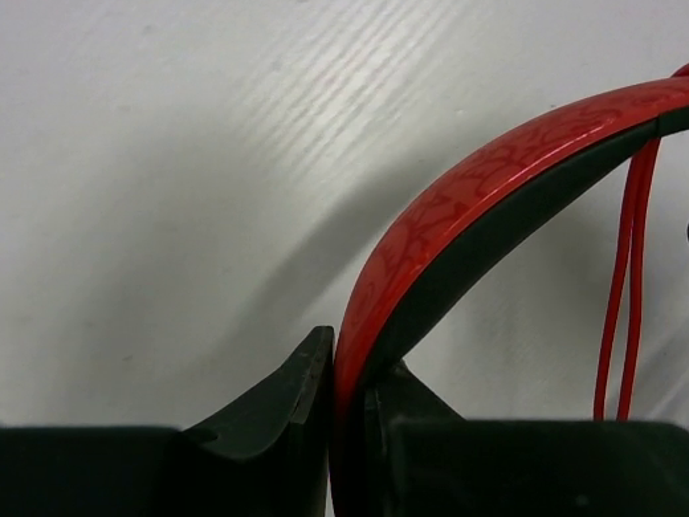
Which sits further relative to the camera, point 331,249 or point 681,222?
point 681,222

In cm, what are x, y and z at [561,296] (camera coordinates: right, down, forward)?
(9.1, 1.6, 21.2)

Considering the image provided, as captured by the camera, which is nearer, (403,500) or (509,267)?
(403,500)

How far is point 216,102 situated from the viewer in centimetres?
17.7

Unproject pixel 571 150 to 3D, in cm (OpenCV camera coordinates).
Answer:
(4.1, -1.9, 9.2)

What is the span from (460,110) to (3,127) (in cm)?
15.2

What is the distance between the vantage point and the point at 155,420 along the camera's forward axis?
0.189 m

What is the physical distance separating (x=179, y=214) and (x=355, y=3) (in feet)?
0.308

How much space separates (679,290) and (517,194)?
17.8 centimetres

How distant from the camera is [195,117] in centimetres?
17.6

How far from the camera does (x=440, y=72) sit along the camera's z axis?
189 mm

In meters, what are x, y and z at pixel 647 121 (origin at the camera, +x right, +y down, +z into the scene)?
(0.055, -0.025, 0.092)

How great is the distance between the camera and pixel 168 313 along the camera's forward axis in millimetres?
184

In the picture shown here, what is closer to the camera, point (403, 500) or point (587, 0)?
point (403, 500)

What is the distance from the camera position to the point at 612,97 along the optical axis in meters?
0.099

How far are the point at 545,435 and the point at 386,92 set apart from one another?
169mm

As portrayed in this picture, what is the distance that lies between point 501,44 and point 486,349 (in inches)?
4.64

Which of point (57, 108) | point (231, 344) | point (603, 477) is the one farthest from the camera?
point (231, 344)

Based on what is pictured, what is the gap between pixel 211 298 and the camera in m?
0.186

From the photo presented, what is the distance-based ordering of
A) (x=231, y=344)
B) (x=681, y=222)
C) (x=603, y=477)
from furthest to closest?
(x=681, y=222) → (x=231, y=344) → (x=603, y=477)

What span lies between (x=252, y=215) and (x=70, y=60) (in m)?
0.073

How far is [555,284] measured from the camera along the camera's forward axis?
0.692 ft

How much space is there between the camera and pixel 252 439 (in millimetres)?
71
